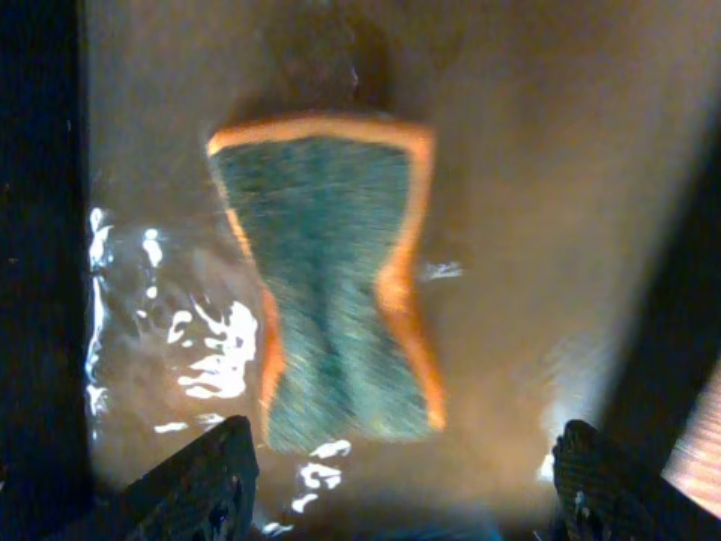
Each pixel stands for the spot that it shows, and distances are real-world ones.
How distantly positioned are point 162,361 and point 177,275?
31mm

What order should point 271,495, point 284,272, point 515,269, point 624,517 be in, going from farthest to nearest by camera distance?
point 271,495, point 515,269, point 284,272, point 624,517

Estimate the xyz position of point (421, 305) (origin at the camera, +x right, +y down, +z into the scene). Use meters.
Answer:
(0.020, 0.012, 0.160)

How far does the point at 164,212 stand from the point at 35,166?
32 mm

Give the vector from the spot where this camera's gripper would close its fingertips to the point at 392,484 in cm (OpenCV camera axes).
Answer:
(0.5, 4.9, 9.2)

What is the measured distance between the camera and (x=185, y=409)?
172 millimetres

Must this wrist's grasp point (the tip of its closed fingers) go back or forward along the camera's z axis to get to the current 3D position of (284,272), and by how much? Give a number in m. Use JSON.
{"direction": "forward", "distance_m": 0.033}

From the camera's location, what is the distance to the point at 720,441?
0.615ft

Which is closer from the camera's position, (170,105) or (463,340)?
(170,105)

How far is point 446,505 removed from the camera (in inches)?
7.58

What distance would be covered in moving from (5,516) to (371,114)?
152mm

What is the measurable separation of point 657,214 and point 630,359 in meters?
0.05

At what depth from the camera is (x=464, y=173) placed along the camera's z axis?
0.14 metres

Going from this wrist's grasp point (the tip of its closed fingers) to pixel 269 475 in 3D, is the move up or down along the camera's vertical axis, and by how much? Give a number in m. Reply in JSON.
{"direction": "down", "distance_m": 0.042}

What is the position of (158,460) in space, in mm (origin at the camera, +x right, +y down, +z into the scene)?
(-71, 68, 179)

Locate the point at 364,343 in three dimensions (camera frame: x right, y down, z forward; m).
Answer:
(0.001, 0.020, 0.136)

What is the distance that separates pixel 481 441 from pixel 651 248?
0.303 ft

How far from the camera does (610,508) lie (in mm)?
69

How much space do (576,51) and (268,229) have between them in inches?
3.88

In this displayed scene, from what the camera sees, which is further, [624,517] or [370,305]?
[370,305]

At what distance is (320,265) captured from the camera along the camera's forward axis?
0.13m

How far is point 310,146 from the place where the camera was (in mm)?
118

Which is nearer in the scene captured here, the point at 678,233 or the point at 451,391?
the point at 678,233

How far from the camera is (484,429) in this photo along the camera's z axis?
179 millimetres

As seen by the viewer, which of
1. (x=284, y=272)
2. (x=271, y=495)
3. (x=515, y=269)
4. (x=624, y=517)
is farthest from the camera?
(x=271, y=495)

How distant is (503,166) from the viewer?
144 millimetres

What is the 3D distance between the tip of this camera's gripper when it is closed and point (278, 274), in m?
0.06
